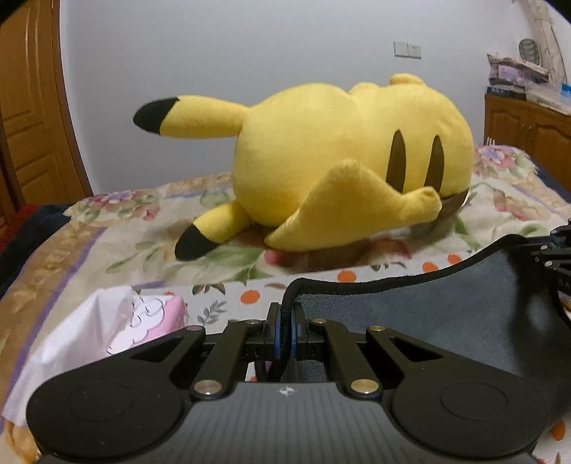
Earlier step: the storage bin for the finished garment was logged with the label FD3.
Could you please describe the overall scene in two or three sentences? A dark grey piece of fabric with black edging is held up by black grippers in front of a bed with a floral cover. A large yellow plush toy with black-tipped ears lies on the bed, and a pink and white packet or cloth is at the left. Behind it are a plain pale wall and some wooden furniture.
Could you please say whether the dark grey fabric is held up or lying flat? Held up
Which of the point at pixel (446, 321) and the point at (178, 93) is at the front, depth-wise? Tell me briefly. The point at pixel (446, 321) is in front.
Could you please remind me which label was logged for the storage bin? The storage bin was logged with the label FD3.
Estimate the true distance between the point at pixel (446, 321) and the point at (362, 31). Tell me briefly. Straight line: 59 inches.
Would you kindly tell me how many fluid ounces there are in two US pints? There are 32 US fluid ounces in two US pints.
What depth does the camera see the point at (362, 31) at? Tell me briefly. Somewhere near 40 inches.
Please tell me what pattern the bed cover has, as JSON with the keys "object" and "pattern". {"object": "bed cover", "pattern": "floral"}
